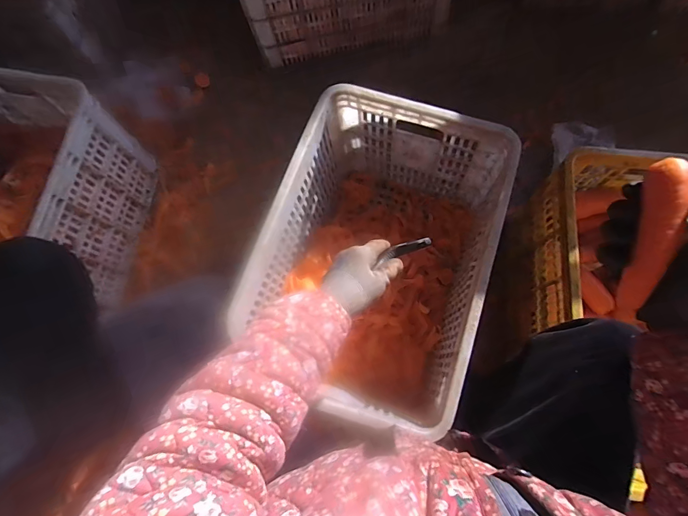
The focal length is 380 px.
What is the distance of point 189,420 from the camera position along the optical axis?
0.314m

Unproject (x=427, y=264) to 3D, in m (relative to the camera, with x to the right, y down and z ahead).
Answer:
(0.193, 0.014, 0.838)

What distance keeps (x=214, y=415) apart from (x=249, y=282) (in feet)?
1.009

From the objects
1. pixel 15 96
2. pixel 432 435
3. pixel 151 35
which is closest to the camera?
pixel 432 435

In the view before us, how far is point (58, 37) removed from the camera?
0.877 meters

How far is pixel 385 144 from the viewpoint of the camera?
78.2cm

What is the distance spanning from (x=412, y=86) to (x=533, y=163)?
0.434 m

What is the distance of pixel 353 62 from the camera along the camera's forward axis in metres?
1.056

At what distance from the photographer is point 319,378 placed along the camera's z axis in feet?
1.201

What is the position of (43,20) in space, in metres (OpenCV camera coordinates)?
(-0.608, -0.487, 0.847)

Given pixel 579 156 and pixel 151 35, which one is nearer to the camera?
pixel 579 156

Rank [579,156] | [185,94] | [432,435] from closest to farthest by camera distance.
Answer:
[432,435] < [579,156] < [185,94]

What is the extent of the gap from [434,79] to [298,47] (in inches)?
16.41

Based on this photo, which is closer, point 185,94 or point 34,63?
point 34,63

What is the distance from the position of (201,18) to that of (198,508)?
1.265 metres

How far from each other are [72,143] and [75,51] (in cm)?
33.9

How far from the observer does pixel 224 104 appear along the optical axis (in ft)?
3.382

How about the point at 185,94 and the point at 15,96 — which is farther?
the point at 185,94

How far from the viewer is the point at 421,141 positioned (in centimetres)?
73.2

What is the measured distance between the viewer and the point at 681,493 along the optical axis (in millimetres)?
278

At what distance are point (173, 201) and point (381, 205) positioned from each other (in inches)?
19.98

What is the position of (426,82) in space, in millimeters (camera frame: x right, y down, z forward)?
(256, -536, 1139)

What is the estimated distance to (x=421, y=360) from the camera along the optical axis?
0.782 m
